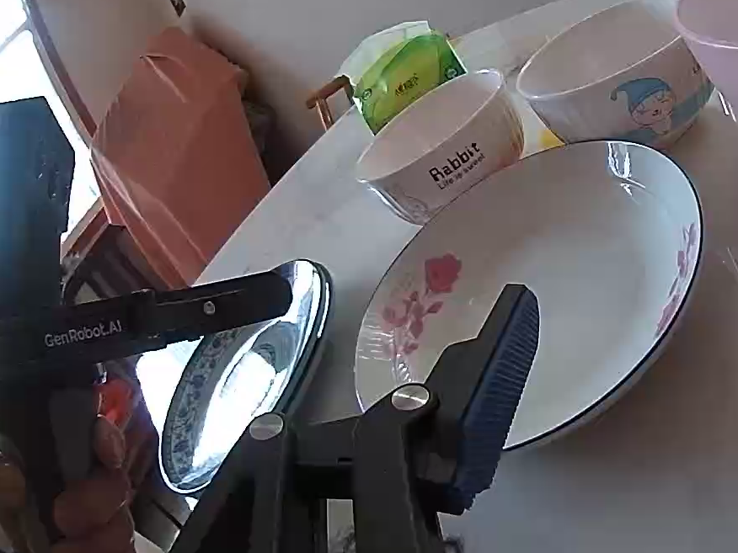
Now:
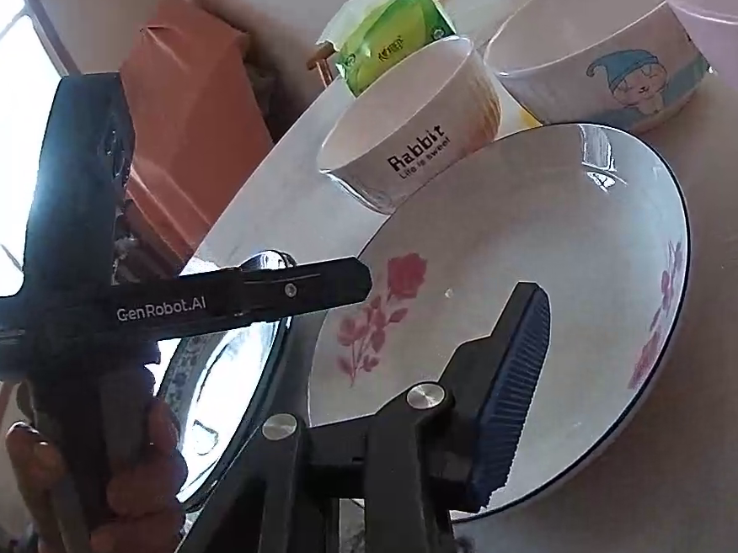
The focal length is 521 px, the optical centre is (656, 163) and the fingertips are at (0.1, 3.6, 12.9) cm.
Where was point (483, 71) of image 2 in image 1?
[511, 98]
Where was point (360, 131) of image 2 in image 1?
[396, 149]
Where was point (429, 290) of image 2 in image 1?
[462, 286]
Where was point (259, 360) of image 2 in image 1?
[294, 352]
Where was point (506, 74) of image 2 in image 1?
[538, 98]
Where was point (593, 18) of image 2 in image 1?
[613, 51]
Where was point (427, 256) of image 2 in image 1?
[461, 257]
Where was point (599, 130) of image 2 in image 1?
[623, 145]
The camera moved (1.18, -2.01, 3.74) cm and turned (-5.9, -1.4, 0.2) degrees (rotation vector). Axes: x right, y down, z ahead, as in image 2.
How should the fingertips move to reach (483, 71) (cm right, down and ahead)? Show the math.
Same point in image 1: (511, 98)
Lens distortion: too large to triangulate
Depth ≈ 25.4 cm
Right of the camera ≈ -8.9 cm
Down from the camera ≈ -4.7 cm
Offset = (right, down, depth) - fingertips = (-8.9, -4.7, 25.4) - (0.1, 3.6, 12.9) = (-9.0, -8.3, 12.5) cm
Between the fingers? no
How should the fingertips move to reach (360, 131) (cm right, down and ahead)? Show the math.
Same point in image 1: (396, 149)
Lens distortion: too large to triangulate
Depth ≈ 28.7 cm
Right of the camera ≈ -18.5 cm
Down from the camera ≈ -2.0 cm
Offset = (right, down, depth) - fingertips = (-18.5, -2.0, 28.7) - (0.1, 3.6, 12.9) = (-18.6, -5.6, 15.8) cm
Between the fingers? no
